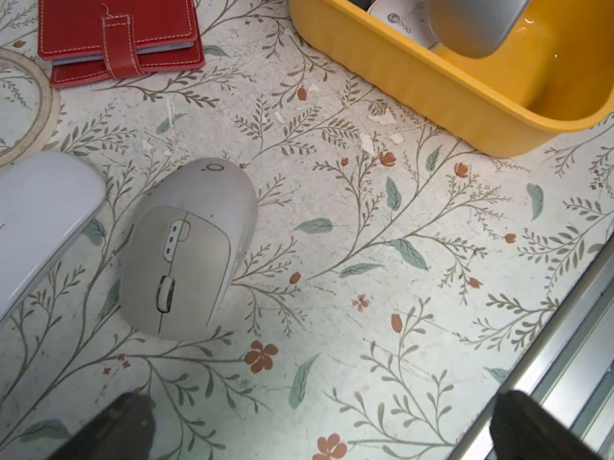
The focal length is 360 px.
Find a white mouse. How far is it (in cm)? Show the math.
Pixel: (197, 222)
Edge pixels: (134, 227), (237, 265)
Apparent size = √((237 − 134)² + (265 − 227)²) = 110 px
Real size ≈ 6.1 cm
Distance = focal length × real size ÷ apparent size = 360 × 6.1 ÷ 110 = 20.0 cm
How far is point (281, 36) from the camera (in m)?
0.290
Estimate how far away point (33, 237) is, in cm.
20.2
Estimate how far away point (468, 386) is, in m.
0.225
